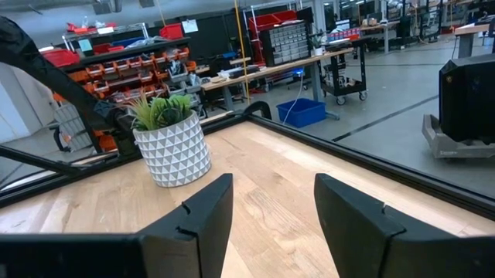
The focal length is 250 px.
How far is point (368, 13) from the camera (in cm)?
453.8
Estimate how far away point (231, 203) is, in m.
0.098
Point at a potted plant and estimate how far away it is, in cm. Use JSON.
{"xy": [167, 131], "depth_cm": 45.4}
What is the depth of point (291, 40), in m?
2.521
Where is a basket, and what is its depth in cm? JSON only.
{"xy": [306, 113], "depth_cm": 278.2}
